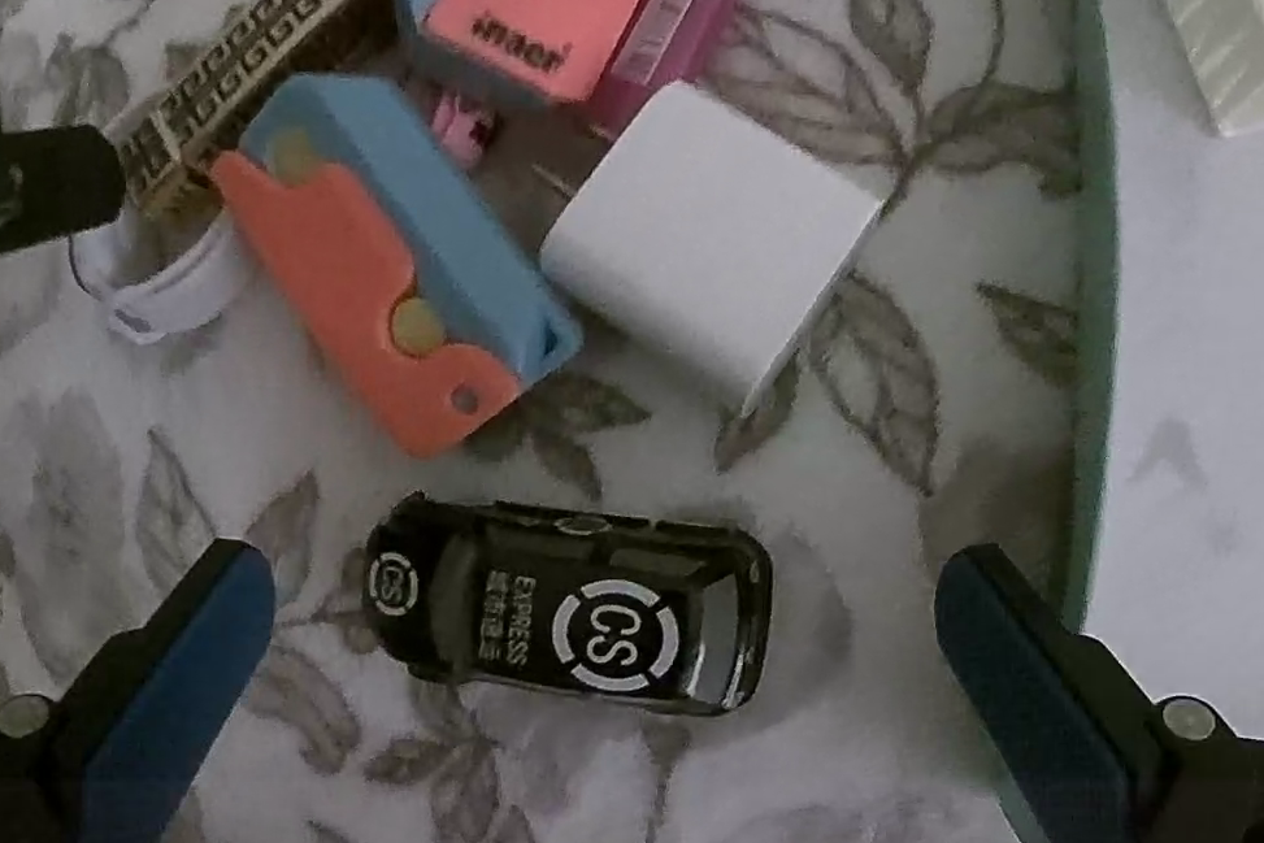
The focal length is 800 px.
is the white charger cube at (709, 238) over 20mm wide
yes

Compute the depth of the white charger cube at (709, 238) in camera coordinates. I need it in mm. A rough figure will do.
119mm

